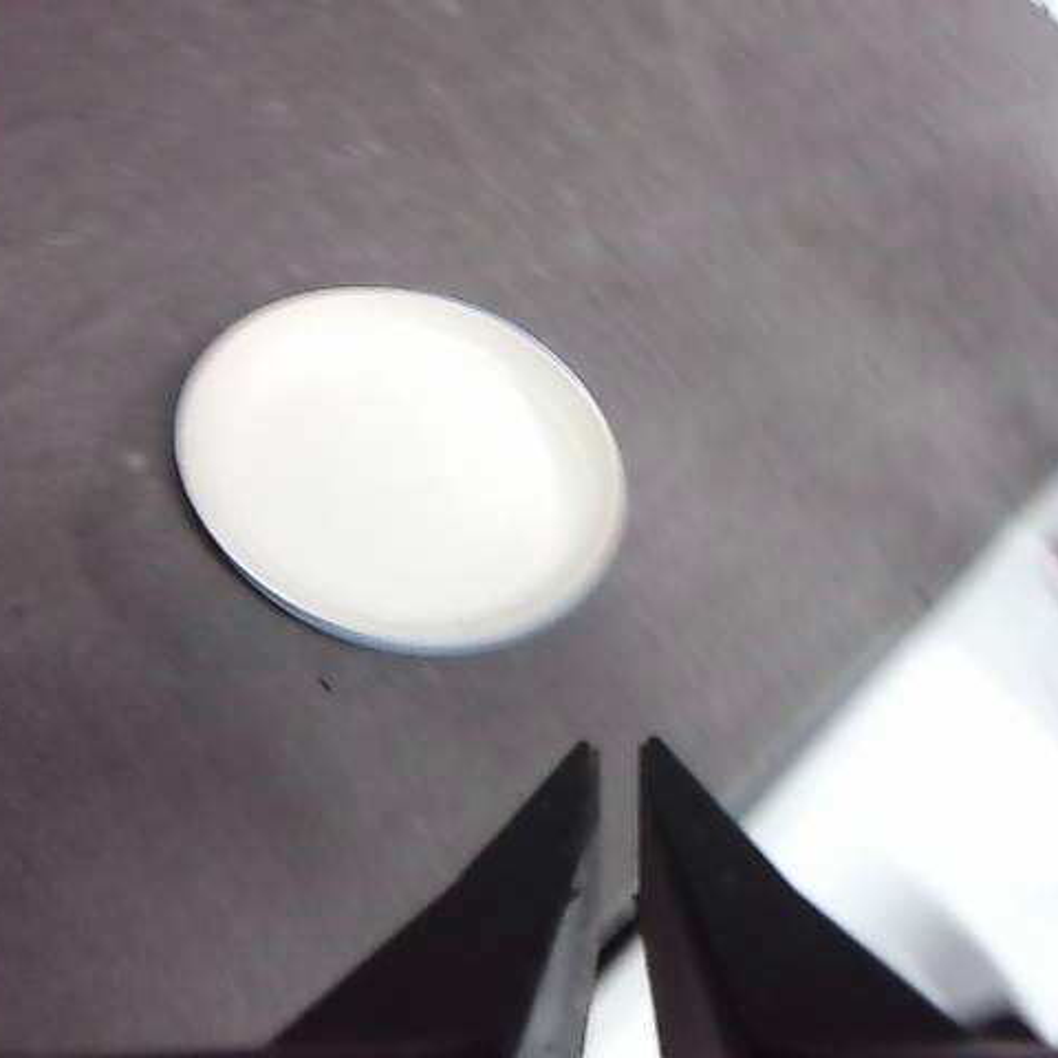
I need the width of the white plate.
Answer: 210 mm
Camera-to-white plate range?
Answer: 493 mm
